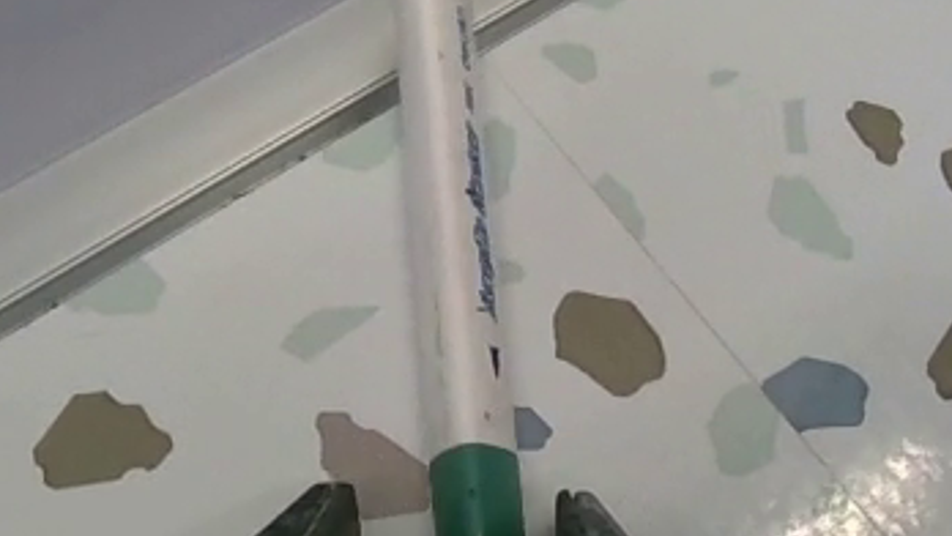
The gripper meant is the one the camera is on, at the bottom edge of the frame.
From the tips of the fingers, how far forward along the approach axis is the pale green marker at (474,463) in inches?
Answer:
Around 0.2 inches to go.
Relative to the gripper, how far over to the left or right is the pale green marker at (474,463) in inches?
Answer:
That's 0.1 inches right.
